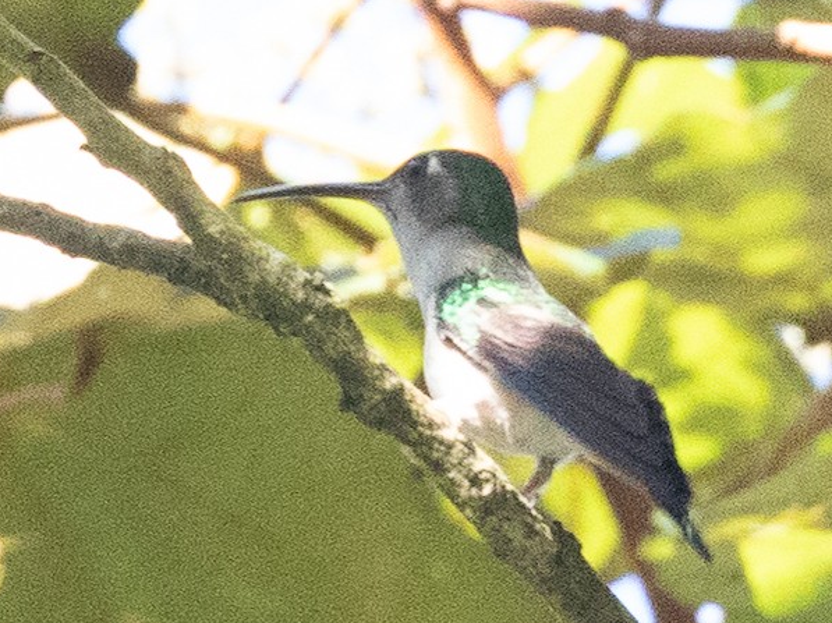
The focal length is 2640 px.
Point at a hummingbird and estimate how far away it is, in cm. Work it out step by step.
Position in the image: (512, 335)
Edge pixels: (385, 179), (705, 559)
Apparent size = sqrt((705 - 385)^2 + (559 - 179)^2) = 497 px
Physical size: about 9.2 cm
Distance = focal length * physical size / apparent size = 2640 * 9.2 / 497 = 48.9 cm
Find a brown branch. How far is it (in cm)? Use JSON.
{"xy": [2, 208], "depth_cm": 38.0}
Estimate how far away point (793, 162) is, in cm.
48.4
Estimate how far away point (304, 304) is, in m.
0.379
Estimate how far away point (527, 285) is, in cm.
50.9
